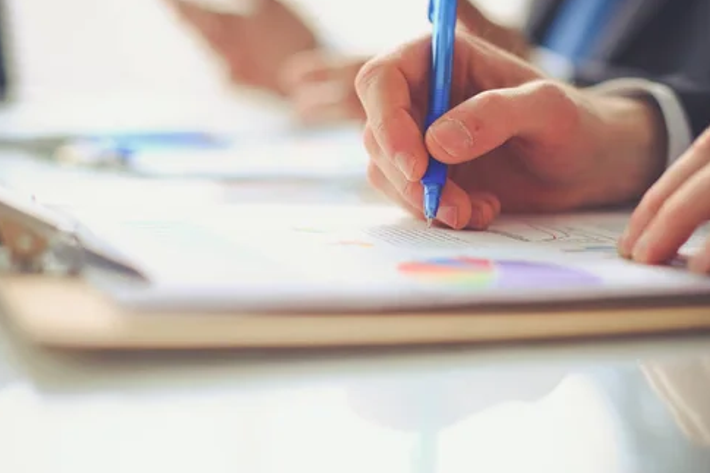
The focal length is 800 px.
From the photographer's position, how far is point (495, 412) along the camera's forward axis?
265 mm

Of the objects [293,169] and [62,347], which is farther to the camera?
[293,169]

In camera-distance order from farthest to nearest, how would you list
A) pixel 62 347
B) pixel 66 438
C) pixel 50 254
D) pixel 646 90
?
pixel 646 90
pixel 50 254
pixel 62 347
pixel 66 438

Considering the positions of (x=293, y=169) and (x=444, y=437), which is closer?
(x=444, y=437)

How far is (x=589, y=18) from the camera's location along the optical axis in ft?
3.95

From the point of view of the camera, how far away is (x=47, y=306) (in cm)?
28

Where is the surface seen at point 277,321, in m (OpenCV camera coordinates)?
(-0.03, 0.03, 0.28)

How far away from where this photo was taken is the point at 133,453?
224mm

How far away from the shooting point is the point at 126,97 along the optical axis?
1.57 meters

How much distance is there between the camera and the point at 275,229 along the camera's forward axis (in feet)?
1.35

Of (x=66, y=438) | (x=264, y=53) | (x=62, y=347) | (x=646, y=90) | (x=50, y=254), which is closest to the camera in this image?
(x=66, y=438)

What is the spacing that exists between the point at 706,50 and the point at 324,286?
0.87 metres

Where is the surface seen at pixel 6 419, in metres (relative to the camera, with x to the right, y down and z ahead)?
(-0.11, 0.06, 0.24)

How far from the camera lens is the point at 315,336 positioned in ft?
0.93

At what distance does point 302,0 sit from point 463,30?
1.72m

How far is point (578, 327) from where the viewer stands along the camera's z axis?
1.03 feet

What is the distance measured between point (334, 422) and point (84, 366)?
88 mm

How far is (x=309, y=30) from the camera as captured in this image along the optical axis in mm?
1295

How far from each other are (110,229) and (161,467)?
0.63 feet

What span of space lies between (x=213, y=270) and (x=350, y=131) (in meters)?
0.89

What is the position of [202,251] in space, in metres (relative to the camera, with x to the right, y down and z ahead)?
(-0.07, 0.01, 0.34)

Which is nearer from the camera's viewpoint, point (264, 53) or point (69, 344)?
point (69, 344)

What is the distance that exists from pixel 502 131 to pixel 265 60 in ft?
2.91
